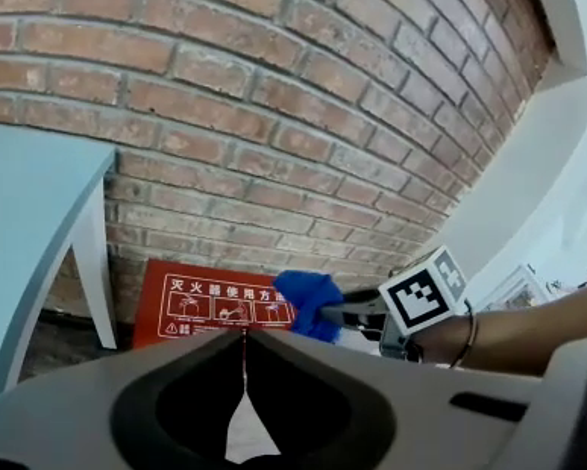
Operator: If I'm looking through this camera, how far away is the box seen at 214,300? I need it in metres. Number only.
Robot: 0.441
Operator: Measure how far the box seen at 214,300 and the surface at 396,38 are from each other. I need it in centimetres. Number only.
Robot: 59.4
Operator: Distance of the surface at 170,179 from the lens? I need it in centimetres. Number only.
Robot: 36.3
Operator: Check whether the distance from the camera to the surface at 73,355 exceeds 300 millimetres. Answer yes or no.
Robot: yes
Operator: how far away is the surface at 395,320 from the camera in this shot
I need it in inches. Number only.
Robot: 10.1
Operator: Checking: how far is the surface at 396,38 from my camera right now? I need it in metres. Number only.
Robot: 0.307
